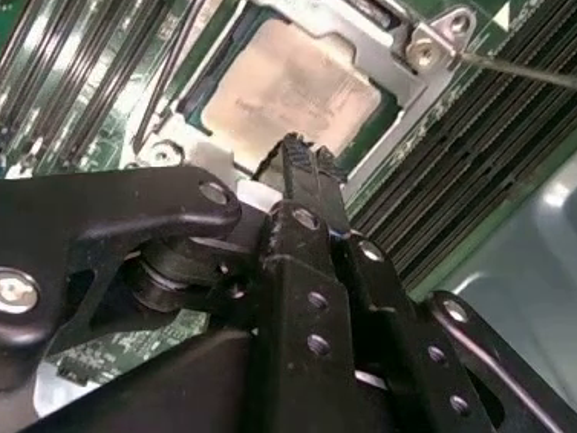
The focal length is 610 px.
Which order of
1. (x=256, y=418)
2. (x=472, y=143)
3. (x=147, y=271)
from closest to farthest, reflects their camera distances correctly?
(x=256, y=418) < (x=147, y=271) < (x=472, y=143)

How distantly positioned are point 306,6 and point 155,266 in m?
0.09

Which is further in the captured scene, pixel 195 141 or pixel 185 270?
pixel 195 141

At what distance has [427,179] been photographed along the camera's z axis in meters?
0.20

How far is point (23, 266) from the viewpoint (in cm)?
7.2

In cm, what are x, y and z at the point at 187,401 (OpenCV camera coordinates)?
(-1.2, 2.2, 7.1)

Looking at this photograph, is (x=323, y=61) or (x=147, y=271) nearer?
(x=147, y=271)

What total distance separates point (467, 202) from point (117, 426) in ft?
0.56

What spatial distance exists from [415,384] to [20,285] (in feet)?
0.18

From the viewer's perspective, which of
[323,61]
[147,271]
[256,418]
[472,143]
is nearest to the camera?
[256,418]

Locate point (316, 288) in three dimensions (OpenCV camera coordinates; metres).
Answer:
(0.004, 0.011, 0.096)

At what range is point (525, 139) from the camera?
201 mm

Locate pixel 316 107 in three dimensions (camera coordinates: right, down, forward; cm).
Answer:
(0.8, -3.2, 18.1)

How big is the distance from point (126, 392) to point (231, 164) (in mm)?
126

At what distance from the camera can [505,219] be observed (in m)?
0.22

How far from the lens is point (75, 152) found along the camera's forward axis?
0.613ft

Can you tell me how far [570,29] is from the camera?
18.1cm

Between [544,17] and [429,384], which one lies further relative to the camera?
[544,17]

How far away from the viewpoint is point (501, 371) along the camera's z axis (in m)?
0.11

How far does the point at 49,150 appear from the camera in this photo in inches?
7.22

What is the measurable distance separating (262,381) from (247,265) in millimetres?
42

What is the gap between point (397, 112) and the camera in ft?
0.61

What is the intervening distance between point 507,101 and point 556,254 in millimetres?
51
